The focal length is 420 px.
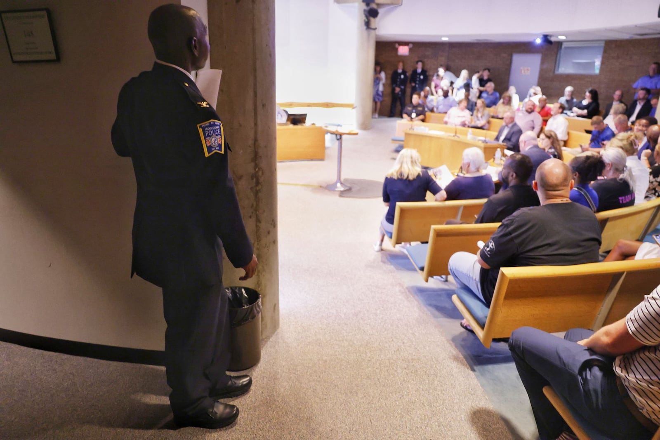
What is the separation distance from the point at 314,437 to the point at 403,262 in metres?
2.17

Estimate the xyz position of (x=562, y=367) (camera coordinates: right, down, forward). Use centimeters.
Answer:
(85, 54, 155)

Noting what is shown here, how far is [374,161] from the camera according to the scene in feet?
26.8

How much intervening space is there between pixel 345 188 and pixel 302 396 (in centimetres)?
428

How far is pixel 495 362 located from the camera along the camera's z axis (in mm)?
2504

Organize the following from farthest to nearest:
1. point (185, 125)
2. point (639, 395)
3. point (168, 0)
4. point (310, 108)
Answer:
point (310, 108) > point (168, 0) > point (185, 125) > point (639, 395)

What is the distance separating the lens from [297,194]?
5973 mm

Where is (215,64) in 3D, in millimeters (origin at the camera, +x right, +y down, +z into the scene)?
(-580, -784, 2139)

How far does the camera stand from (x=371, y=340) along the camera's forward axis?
2.70 metres

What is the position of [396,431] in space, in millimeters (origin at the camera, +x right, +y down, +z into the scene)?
(312, 995, 1994)

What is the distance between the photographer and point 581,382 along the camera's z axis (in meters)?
1.48

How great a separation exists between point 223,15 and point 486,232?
2006 mm

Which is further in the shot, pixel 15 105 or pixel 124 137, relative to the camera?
pixel 15 105

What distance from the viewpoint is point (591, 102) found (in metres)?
8.96

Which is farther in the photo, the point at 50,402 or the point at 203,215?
the point at 50,402

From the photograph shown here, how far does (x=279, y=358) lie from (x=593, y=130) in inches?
229

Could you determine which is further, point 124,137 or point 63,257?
point 63,257

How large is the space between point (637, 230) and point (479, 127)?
5.16 m

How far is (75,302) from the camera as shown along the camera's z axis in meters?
2.35

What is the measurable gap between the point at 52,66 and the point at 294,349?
1952mm

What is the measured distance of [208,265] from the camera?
1.74 meters

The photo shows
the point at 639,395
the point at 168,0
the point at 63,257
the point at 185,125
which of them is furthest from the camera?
the point at 63,257

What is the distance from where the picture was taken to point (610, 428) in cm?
140
